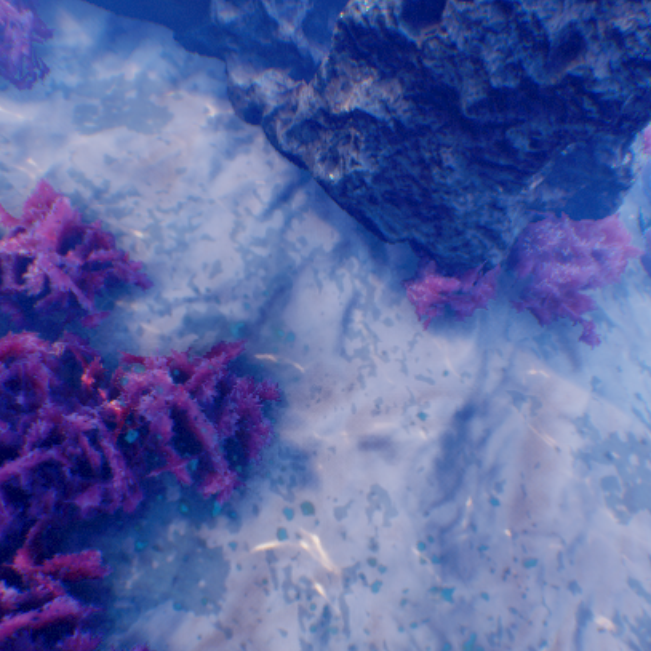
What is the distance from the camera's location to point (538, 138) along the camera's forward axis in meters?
4.85

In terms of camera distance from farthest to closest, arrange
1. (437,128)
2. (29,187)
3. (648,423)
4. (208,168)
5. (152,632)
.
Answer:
(648,423) > (208,168) > (29,187) > (437,128) > (152,632)

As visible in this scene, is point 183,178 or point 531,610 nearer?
point 531,610

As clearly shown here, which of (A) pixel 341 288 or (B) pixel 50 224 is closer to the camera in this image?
(B) pixel 50 224

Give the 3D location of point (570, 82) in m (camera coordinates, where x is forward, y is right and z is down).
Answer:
(4.42, 1.95, -1.89)

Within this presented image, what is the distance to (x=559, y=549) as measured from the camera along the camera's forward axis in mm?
5292

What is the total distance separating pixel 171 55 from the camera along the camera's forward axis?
7069 millimetres

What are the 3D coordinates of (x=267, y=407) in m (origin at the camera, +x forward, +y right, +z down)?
(5.11, -0.59, 0.86)

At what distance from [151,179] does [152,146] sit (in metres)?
0.50

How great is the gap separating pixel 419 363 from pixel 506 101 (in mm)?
2695

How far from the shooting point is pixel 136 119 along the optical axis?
6.50 meters

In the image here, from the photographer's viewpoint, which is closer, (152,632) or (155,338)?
(152,632)

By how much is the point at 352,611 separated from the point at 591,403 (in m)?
3.97

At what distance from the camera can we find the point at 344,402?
546cm

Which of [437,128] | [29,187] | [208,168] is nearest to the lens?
[437,128]

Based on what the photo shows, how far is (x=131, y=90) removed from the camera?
22.2 feet

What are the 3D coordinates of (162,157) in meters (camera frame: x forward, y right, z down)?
(6.18, -1.90, -1.89)

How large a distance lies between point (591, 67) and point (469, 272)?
2.27 m

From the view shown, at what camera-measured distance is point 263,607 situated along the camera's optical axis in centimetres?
407

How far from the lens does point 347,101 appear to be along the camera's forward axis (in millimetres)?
5244

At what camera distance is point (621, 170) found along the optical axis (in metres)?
6.15

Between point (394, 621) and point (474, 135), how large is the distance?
4.53 meters

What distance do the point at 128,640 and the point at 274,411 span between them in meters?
2.36
